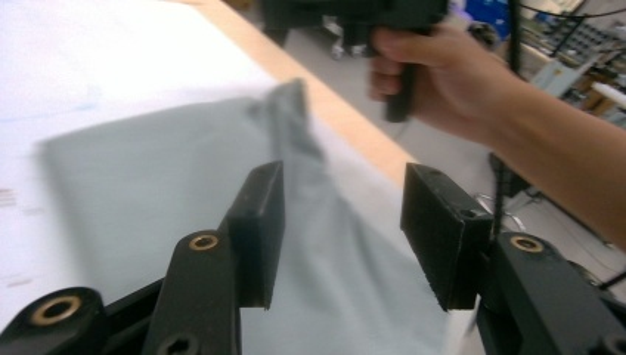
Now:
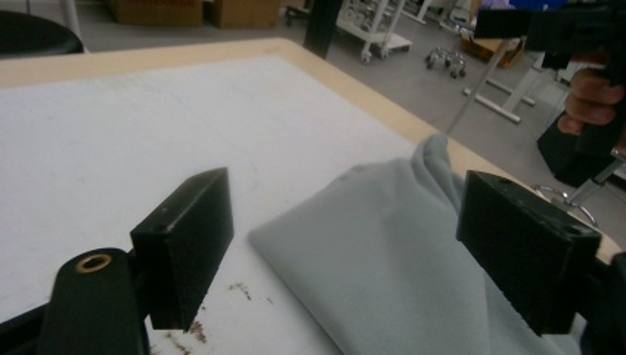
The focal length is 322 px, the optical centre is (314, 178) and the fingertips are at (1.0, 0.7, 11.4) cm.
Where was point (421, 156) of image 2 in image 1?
[269, 95]
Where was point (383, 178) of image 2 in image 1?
[217, 109]
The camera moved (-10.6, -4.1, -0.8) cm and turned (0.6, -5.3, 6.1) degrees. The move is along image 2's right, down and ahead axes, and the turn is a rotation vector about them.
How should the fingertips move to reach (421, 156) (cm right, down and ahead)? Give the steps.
Same point in image 1: (269, 95)
Lens distortion: small
With the camera's turn undone = (269, 95) rotated by (-0.6, 5.3, -6.1) degrees = (291, 103)
Parallax in x = 291 − 421 = -130 px
Pixels from centre = 291 − 314 = -23 px
Depth = (focal length × move right − pixels from centre × move ahead) ÷ parallax = (322 × (-10.6) − (-23) × (-0.8)) ÷ (-130) = (-3413.2 − 18.4) ÷ (-130) = -3431.6 ÷ (-130) = 26.4 cm
Right of the camera = (x − centre x) × depth ÷ focal length = (421 − 314) × 26.4 ÷ 322 = 8.8 cm
Down from the camera = (y − centre y) × depth ÷ focal length = (156 − 178) × 26.4 ÷ 322 = -1.8 cm
Offset = (right, down, depth) − fingertips = (8.8, -1.8, 26.4) − (1.0, 0.7, 11.4) = (7.8, -2.5, 15.0) cm
Between the fingers? no
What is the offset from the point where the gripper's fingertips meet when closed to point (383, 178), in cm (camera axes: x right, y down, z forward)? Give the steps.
Same point in image 1: (217, 109)
Lens distortion: small
With the camera's turn undone = (217, 109) rotated by (-0.6, 5.3, -6.1) degrees = (242, 123)
Parallax in x = 242 − 383 = -141 px
Pixels from centre = 242 − 314 = -72 px
Depth = (focal length × move right − pixels from centre × move ahead) ÷ parallax = (322 × (-10.6) − (-72) × (-0.8)) ÷ (-141) = (-3413.2 − 57.6) ÷ (-141) = -3470.8 ÷ (-141) = 24.6 cm
Right of the camera = (x − centre x) × depth ÷ focal length = (383 − 314) × 24.6 ÷ 322 = 5.3 cm
Down from the camera = (y − centre y) × depth ÷ focal length = (178 − 178) × 24.6 ÷ 322 = 0.0 cm
Offset = (right, down, depth) − fingertips = (5.3, 0.0, 24.6) − (1.0, 0.7, 11.4) = (4.3, -0.7, 13.2) cm
Between the fingers? no
